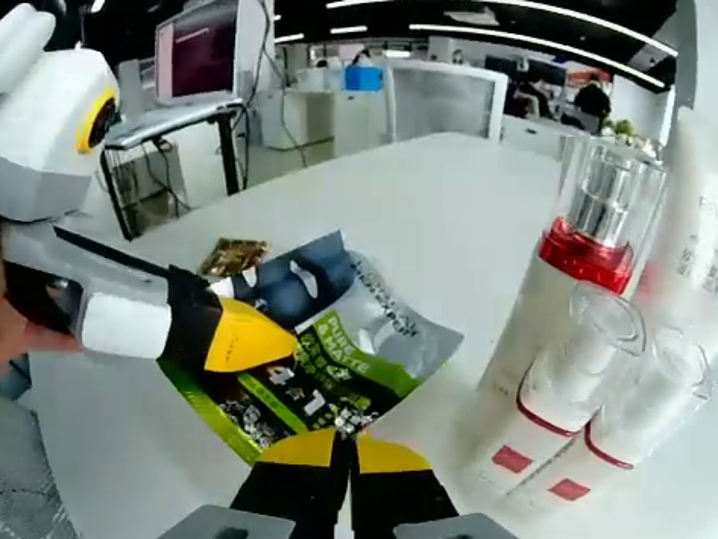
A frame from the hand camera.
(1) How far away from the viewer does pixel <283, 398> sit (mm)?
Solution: The camera is 131 millimeters from pixel <283, 398>.
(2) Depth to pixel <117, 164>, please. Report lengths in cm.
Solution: 115.9 centimeters or so.
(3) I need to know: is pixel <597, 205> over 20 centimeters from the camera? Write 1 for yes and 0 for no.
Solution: 0
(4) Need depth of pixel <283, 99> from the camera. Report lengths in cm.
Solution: Its depth is about 279.3 centimeters.
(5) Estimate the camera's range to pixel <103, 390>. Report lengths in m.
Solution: About 0.163 meters.
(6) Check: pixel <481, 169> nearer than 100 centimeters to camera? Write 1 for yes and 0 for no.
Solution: 1
